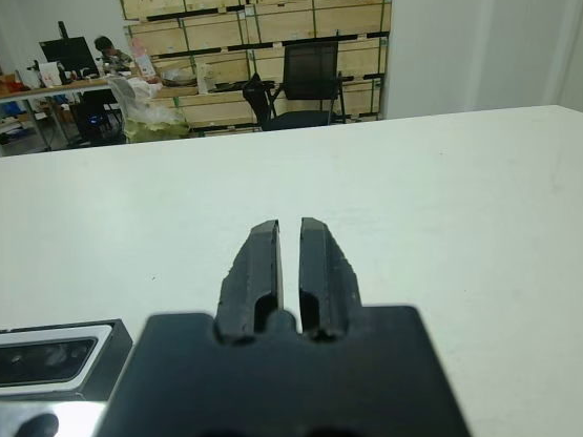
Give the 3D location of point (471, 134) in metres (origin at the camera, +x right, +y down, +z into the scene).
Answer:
(0.280, -0.130, 0.497)

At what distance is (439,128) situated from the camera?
0.546 m

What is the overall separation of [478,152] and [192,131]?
8.572ft

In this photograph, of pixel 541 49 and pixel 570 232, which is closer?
pixel 570 232

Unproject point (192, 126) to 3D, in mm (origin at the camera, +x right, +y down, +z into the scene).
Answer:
(-838, -776, 2705)

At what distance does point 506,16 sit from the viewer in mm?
2171

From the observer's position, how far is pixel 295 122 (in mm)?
2242

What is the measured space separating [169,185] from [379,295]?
0.331m

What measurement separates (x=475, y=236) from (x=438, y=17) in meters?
2.571

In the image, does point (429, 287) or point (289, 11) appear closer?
point (429, 287)

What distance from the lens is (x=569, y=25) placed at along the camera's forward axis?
6.984 ft

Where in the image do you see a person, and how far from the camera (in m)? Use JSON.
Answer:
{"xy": [110, 48], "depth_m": 3.395}

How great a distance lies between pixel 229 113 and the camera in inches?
104.04

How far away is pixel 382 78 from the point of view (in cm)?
255.0

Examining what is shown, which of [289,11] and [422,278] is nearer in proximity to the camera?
[422,278]

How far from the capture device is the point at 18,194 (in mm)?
453

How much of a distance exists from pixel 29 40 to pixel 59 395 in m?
4.800

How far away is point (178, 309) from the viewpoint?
216 mm
